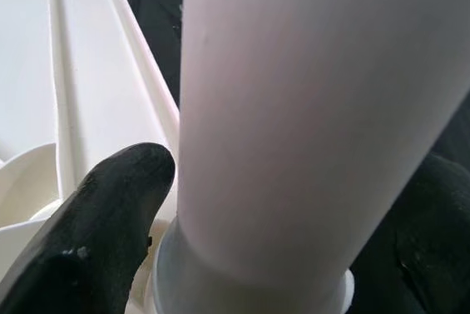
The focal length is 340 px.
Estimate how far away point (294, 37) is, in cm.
4.8
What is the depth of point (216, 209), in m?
0.063
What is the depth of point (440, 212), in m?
0.067
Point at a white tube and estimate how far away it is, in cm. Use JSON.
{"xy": [338, 40], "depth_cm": 4.6}
